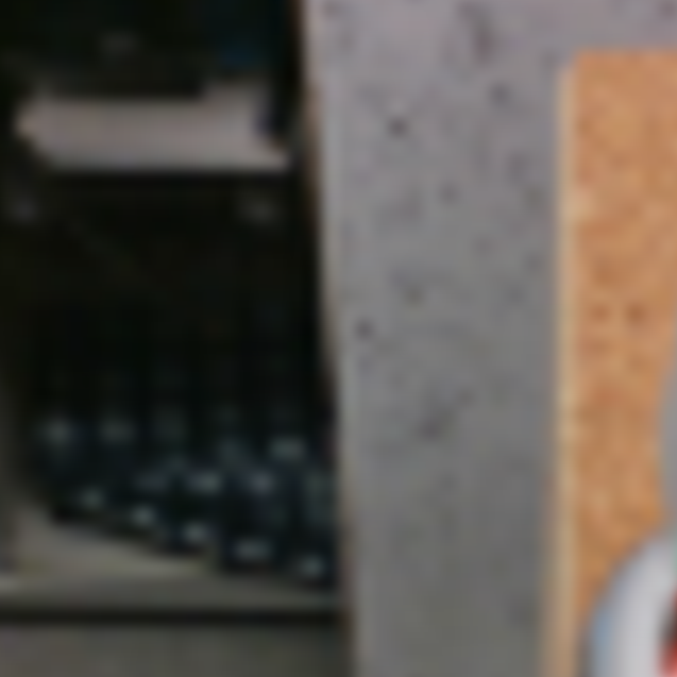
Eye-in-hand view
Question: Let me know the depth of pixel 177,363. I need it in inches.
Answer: 74.7

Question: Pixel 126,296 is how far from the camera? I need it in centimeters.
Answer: 184.3

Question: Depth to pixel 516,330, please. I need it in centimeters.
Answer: 128.7

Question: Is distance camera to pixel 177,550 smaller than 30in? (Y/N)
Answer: N

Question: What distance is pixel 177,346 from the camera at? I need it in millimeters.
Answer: 1917

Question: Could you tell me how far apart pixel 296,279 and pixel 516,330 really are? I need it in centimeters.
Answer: 62.1

